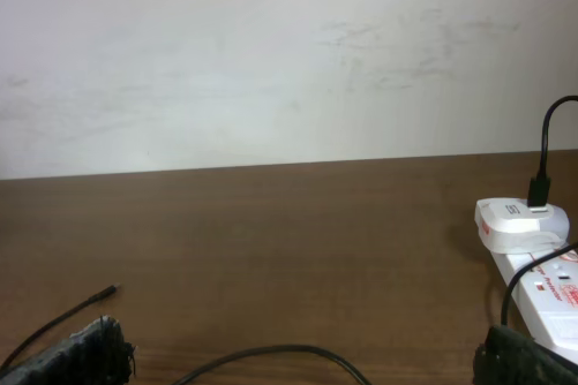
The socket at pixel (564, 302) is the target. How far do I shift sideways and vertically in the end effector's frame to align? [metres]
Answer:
0.195 metres right, 0.114 metres down
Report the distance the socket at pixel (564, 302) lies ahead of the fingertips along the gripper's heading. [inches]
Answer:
approx. 6.1 inches
